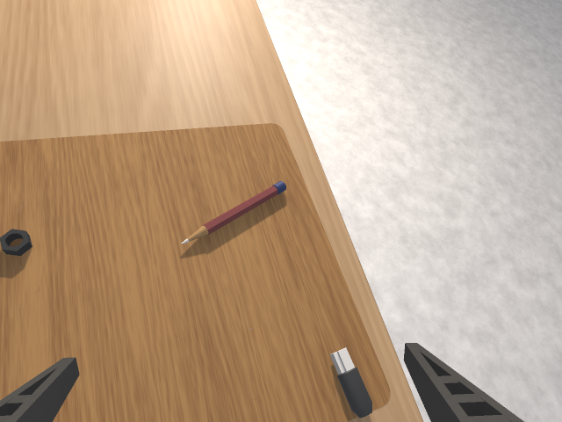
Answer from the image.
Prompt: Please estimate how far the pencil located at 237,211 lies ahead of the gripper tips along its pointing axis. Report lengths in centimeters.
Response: 20.5 centimeters.

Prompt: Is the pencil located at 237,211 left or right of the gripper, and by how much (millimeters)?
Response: From here, 18 millimeters left.

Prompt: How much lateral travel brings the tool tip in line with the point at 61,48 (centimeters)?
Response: About 19.8 centimeters left, I think.

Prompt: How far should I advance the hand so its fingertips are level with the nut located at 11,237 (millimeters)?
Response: Roughly 156 millimeters ahead of the tips.

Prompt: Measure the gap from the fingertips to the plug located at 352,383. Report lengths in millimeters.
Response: 177 millimeters away.

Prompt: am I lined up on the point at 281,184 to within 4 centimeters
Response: Yes.

